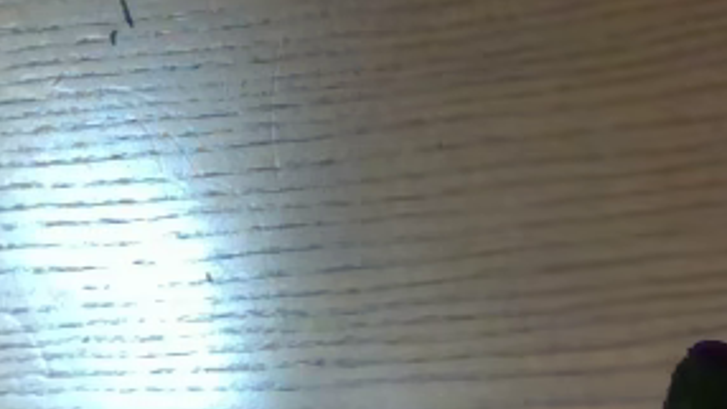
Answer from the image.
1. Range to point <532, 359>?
approx. 208mm
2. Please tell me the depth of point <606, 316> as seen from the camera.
approx. 204mm
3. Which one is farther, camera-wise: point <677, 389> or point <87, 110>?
point <87, 110>
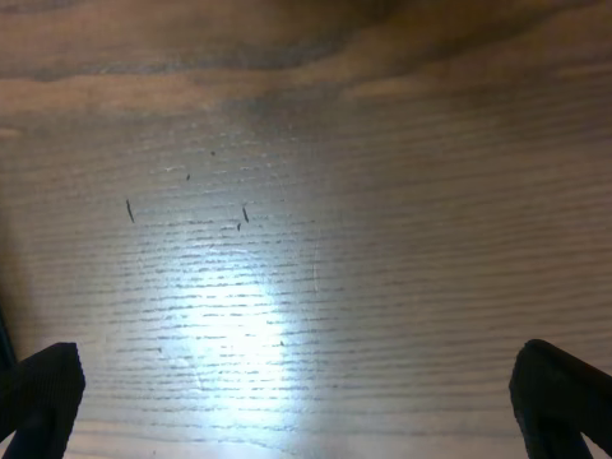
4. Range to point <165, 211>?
approx. 177mm
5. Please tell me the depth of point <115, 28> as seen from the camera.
approx. 155mm
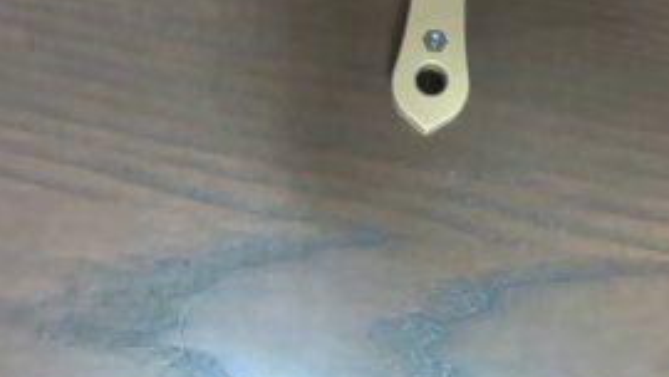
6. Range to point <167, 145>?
approx. 277mm
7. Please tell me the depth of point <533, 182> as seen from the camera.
approx. 271mm
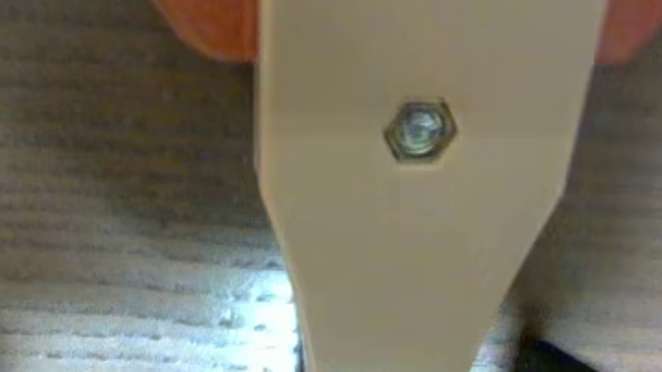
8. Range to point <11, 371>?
approx. 92mm
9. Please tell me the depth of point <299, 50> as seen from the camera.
approx. 61mm
